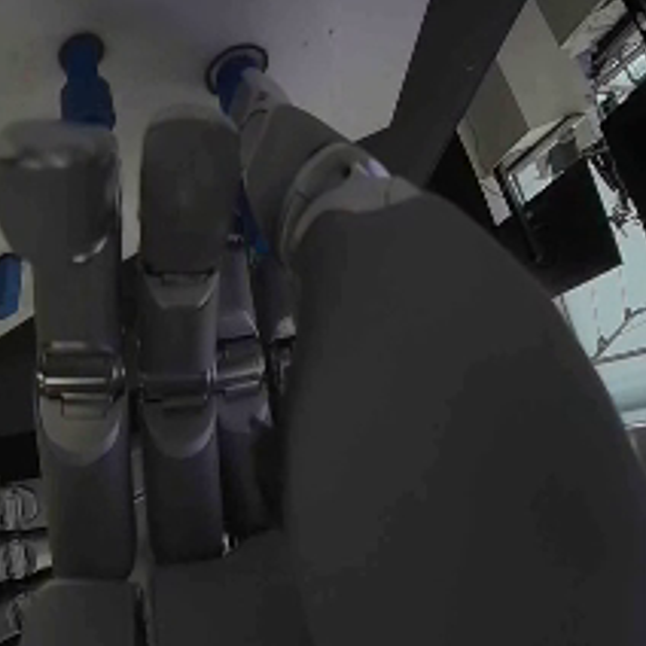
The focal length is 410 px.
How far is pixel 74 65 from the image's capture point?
3.24 inches

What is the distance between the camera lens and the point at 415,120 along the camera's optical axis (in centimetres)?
25.0

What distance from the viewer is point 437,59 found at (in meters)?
0.192

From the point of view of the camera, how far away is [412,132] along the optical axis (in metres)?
0.265

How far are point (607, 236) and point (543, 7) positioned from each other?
69.0cm

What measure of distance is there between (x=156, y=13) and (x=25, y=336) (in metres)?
0.238

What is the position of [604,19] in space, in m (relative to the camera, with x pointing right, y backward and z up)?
(0.696, -0.741, 0.594)

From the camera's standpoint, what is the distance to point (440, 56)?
190mm

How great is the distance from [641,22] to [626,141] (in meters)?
0.281

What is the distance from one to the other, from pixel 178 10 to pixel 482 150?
141.7 centimetres

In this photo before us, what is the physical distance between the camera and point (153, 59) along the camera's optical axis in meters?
0.102

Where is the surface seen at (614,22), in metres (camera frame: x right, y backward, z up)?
(0.760, -0.775, 0.621)

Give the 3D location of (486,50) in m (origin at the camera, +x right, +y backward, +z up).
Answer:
(0.094, -0.203, 0.127)

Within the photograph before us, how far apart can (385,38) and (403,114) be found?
84mm

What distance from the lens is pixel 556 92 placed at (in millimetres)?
1163

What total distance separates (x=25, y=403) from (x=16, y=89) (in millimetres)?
409

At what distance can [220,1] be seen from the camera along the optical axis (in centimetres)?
9.6

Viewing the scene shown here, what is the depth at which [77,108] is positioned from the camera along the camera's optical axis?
0.263ft
